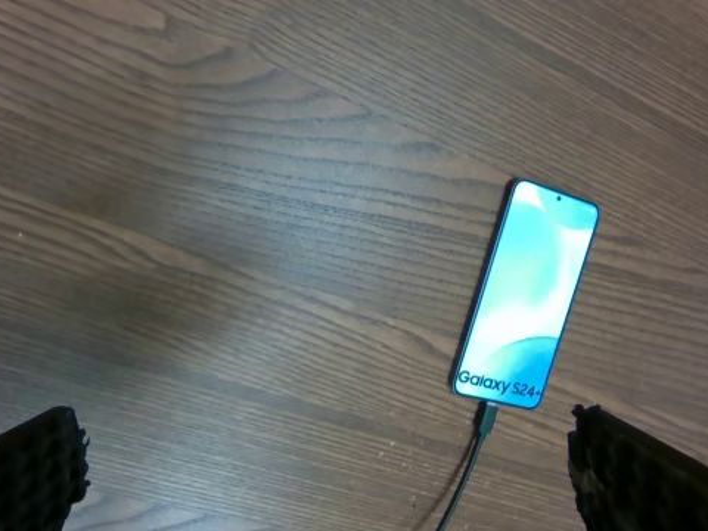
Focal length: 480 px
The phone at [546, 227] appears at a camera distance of 0.336 meters.
